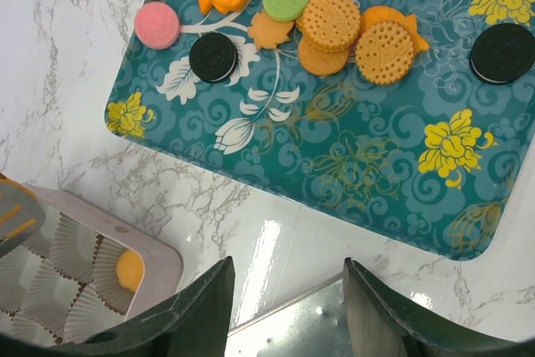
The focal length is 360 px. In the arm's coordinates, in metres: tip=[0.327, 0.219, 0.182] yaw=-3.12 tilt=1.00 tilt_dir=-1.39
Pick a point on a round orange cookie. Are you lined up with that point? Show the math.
Round orange cookie: at (331, 18)
Where the gripper would land if it went straight down: (336, 263)
Gap right in the picture ≈ 0.007 m
Gap up in the picture ≈ 0.197 m
Picture right, in the arm's axes = (cos(yaw), sin(yaw)) = (cos(-3.12), sin(-3.12)) = (-1.000, -0.022)
Picture up, in the arm's axes = (-sin(yaw), cos(yaw)) = (0.022, -1.000)
Move = gap right × picture right + gap up × picture up = 0.007 × (-1.000, -0.022) + 0.197 × (0.022, -1.000) = (-0.003, -0.197) m
Target = tip + move = (0.327, 0.219) + (-0.003, -0.197) = (0.324, 0.022) m
Distance to move = √((-0.003)² + (-0.197)²) = 0.197 m
Lined up (within 0.02 m)? 0.197 ≥ 0.02, so no
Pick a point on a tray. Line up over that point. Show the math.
Tray: at (343, 145)
Where the gripper would land if it went straight down: (336, 263)
Gap right in the picture ≈ 0.010 m
Gap up in the picture ≈ 0.103 m
Picture right, in the arm's axes = (cos(yaw), sin(yaw)) = (cos(-3.12), sin(-3.12)) = (-1.000, -0.022)
Picture up, in the arm's axes = (-sin(yaw), cos(yaw)) = (0.022, -1.000)
Move = gap right × picture right + gap up × picture up = 0.010 × (-1.000, -0.022) + 0.103 × (0.022, -1.000) = (-0.008, -0.103) m
Target = tip + move = (0.327, 0.219) + (-0.008, -0.103) = (0.319, 0.116) m
Distance to move = √((-0.008)² + (-0.103)²) = 0.103 m
Lined up before moving (within 0.02 m)? 0.103 ≥ 0.02, so no
